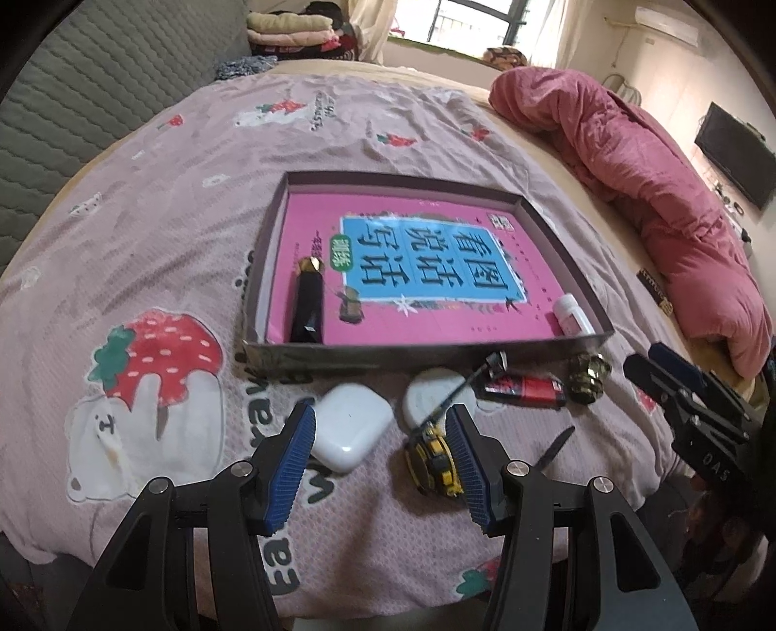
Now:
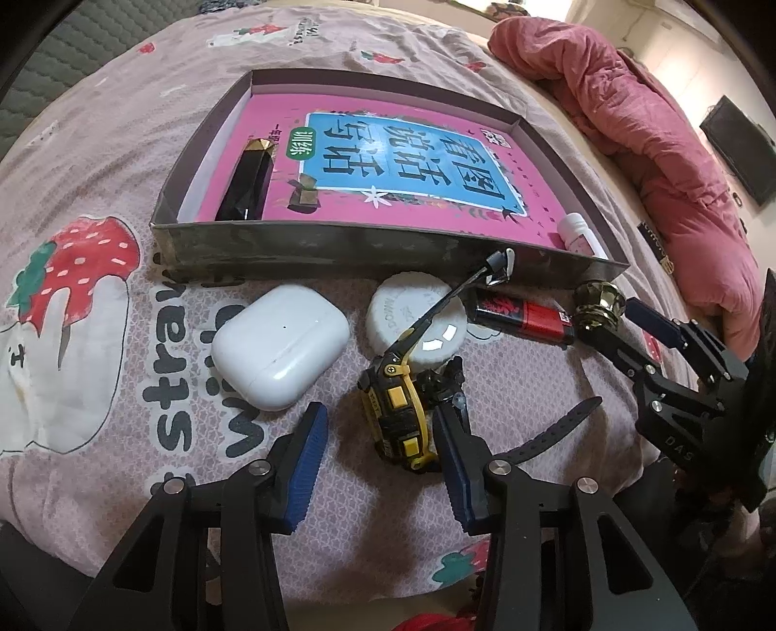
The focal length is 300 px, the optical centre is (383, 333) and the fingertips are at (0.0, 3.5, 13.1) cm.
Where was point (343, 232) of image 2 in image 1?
[388, 349]
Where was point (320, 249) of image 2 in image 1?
[370, 359]
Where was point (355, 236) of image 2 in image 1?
[396, 351]
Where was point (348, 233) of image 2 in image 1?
[391, 350]
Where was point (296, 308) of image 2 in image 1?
[355, 401]
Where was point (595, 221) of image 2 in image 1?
[586, 294]
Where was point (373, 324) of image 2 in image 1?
[408, 410]
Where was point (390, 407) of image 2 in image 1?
[432, 453]
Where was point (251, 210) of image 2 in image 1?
[317, 330]
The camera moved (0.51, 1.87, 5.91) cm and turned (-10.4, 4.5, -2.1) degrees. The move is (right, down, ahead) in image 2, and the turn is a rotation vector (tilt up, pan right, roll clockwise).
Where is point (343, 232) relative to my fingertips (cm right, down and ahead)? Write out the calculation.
In image 1: (388, 349)
Lens distortion: too large to triangulate
Depth ≈ 11.7 cm
Right of the camera ≈ -1.6 cm
Down from the camera ≈ -4.1 cm
From the fingertips = (right, down, depth) − fingertips = (-1.6, -4.1, 11.7) − (0.0, 3.5, 13.1) = (-1.6, -7.6, -1.4) cm
Between the fingers? no
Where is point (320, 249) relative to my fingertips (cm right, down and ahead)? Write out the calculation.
In image 1: (370, 359)
Lens distortion: too large to triangulate
Depth ≈ 12.5 cm
Right of the camera ≈ -2.7 cm
Down from the camera ≈ -3.7 cm
From the fingertips = (right, down, depth) − fingertips = (-2.7, -3.7, 12.5) − (0.0, 3.5, 13.1) = (-2.7, -7.2, -0.6) cm
Between the fingers? no
